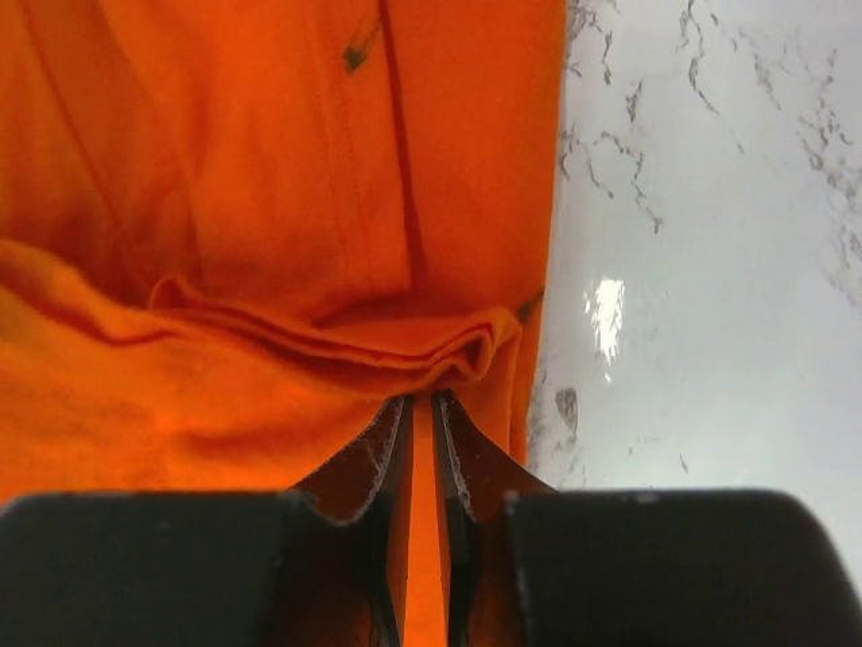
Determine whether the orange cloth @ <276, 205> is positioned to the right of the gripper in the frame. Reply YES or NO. NO
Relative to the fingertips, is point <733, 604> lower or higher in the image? lower
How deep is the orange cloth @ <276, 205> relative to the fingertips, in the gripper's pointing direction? 0.044 m
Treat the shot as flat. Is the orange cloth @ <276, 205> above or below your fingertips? above
